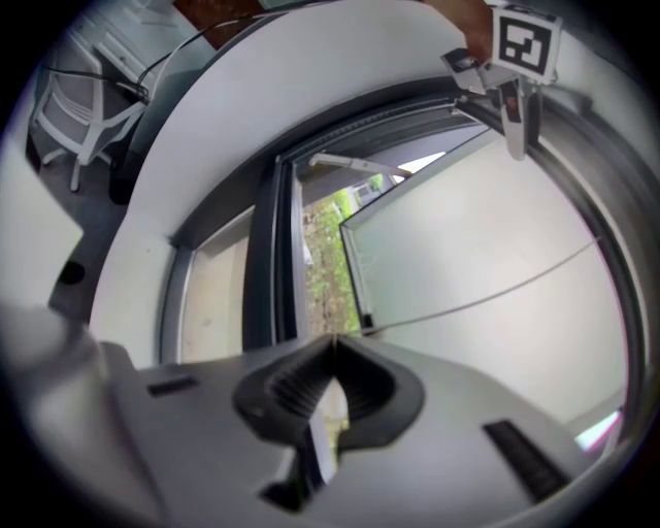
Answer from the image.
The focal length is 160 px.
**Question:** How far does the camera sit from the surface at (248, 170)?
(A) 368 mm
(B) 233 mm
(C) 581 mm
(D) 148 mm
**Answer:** (A) 368 mm

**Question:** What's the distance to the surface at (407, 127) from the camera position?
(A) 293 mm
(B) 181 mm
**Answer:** (A) 293 mm

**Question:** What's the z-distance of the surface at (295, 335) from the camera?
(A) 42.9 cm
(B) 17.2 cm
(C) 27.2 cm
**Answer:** (B) 17.2 cm

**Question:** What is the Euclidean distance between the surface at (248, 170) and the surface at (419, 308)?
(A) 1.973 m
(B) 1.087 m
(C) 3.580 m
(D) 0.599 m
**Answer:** (D) 0.599 m

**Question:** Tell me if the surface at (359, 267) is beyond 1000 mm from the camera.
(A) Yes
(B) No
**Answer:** (B) No

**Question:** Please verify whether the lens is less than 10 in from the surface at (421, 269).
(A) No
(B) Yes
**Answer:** (A) No

